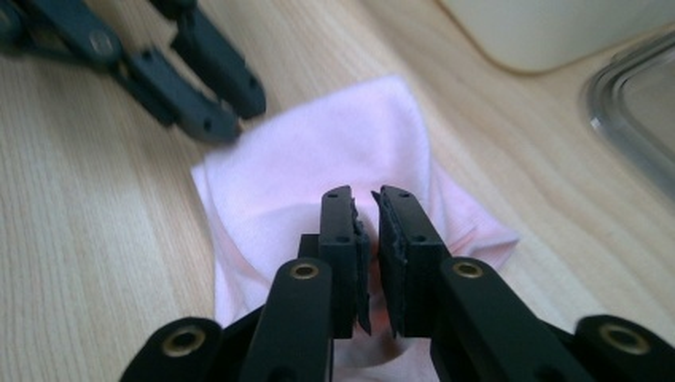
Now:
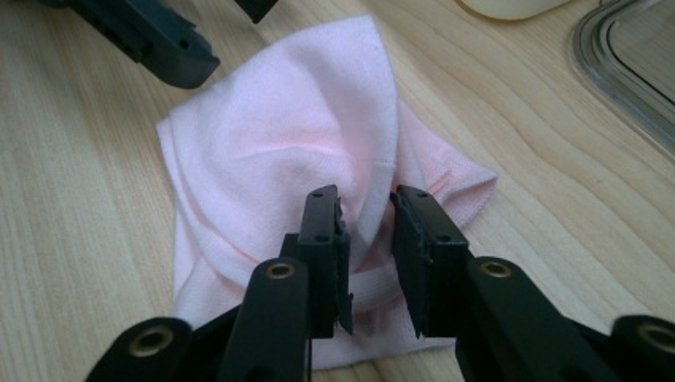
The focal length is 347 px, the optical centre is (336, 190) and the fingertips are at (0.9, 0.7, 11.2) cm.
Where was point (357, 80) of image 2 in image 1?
[391, 133]
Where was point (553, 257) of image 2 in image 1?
[566, 306]
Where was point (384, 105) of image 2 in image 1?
[418, 156]
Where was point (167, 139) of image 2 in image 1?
[201, 180]
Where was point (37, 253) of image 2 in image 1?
[82, 281]
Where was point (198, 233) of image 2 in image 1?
[237, 272]
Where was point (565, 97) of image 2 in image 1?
[578, 150]
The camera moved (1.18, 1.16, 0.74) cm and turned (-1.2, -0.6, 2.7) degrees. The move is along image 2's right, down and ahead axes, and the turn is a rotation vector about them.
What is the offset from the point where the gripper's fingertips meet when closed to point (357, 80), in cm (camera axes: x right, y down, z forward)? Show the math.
In image 1: (391, 133)
Lens distortion: small
Without the rotation = (391, 133) rotated by (1.2, 0.6, -2.7) degrees = (392, 123)
Disparity in y = 123 - 80 = 43 px
Pixels from centre = 123 - 190 = -67 px
Depth = (focal length × move down - pixels from centre × move ahead) / disparity = (347 × 1.16 - (-67) × 0.74) / 43 = (402.52 - (-49.58)) / 43 = 452.1 / 43 = 10.5 cm
Right of the camera = (x - centre x) × depth / focal length = (357 - 336) × 10.5 / 347 = 0.6 cm
Down from the camera = (y - centre y) × depth / focal length = (80 - 190) × 10.5 / 347 = -3.3 cm
Offset = (right, down, depth) - fingertips = (0.6, -3.3, 10.5) - (0.9, 0.7, 11.2) = (-0.3, -4.0, -0.7) cm
If I closed now, would that point be between the fingertips? no
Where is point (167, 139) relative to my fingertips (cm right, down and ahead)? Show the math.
In image 1: (201, 180)
Lens distortion: small
Without the rotation = (201, 180) rotated by (1.2, 0.6, -2.7) degrees = (205, 179)
Disparity in y = 179 - 139 = 40 px
Pixels from centre = 179 - 190 = -11 px
Depth = (focal length × move down - pixels from centre × move ahead) / disparity = (347 × 1.16 - (-11) × 0.74) / 40 = (402.52 - (-8.14)) / 40 = 410.66 / 40 = 10.3 cm
Right of the camera = (x - centre x) × depth / focal length = (167 - 336) × 10.3 / 347 = -5.0 cm
Down from the camera = (y - centre y) × depth / focal length = (139 - 190) × 10.3 / 347 = -1.5 cm
Offset = (right, down, depth) - fingertips = (-5.0, -1.5, 10.3) - (0.9, 0.7, 11.2) = (-5.9, -2.2, -0.9) cm
If I closed now, would that point be between the fingertips? no
